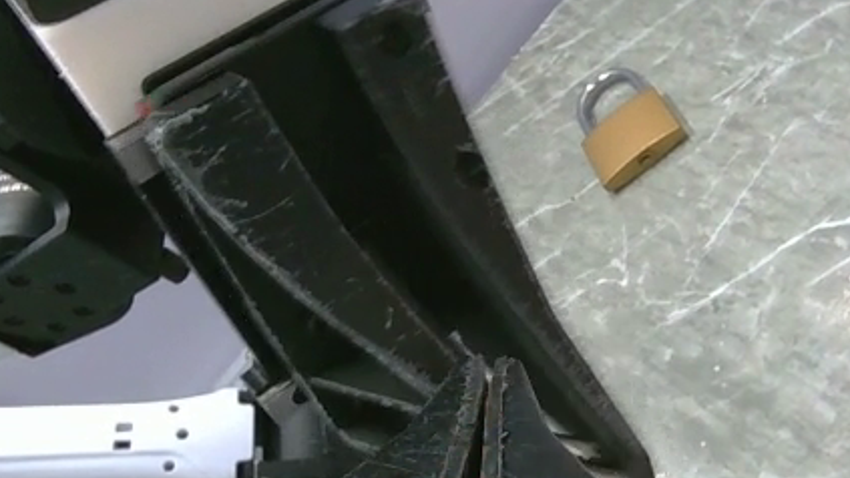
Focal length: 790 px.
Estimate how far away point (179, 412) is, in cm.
43.0
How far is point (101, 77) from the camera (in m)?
0.160
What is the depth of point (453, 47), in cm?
70.3
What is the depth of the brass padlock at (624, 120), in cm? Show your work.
True size ≈ 6.4 cm
Endpoints: (585, 150), (659, 94)
Apparent size = √((659 - 585)² + (150 - 94)²) = 93 px
Distance = focal length × true size / apparent size = 790 × 6.4 / 93 = 54.4 cm
